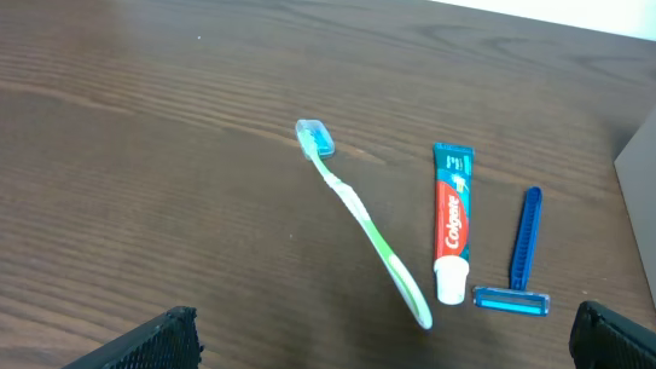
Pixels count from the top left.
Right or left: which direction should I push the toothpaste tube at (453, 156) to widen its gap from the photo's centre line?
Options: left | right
right

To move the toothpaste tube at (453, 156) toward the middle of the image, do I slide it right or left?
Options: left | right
left

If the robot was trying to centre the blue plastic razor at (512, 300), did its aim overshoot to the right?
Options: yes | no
no

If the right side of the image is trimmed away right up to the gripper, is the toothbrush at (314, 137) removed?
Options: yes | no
no

